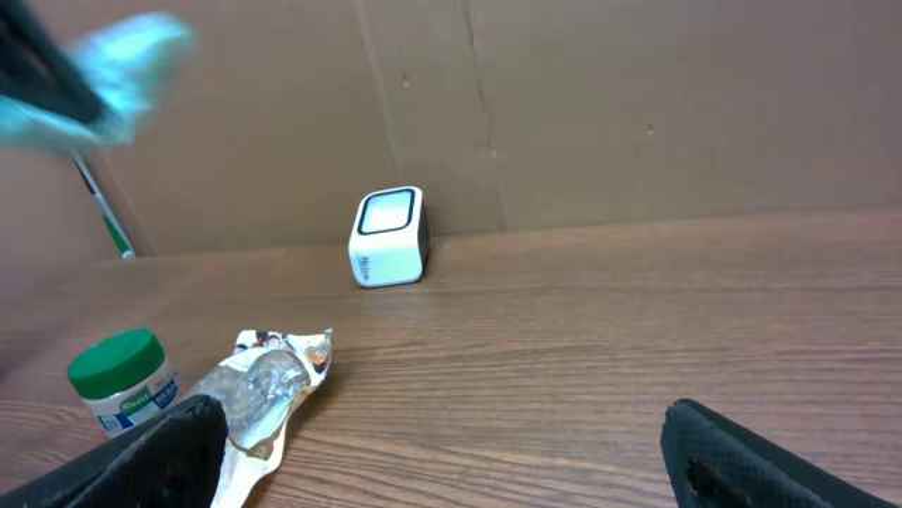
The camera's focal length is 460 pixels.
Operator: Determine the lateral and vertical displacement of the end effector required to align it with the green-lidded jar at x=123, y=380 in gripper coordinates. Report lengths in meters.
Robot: left by 0.26 m, down by 0.18 m
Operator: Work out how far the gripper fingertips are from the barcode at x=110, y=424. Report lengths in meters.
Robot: 0.41 m
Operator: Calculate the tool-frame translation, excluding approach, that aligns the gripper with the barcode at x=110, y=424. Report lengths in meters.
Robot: left by 0.28 m, down by 0.22 m
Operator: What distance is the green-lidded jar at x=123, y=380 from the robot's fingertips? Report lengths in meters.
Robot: 0.39 m
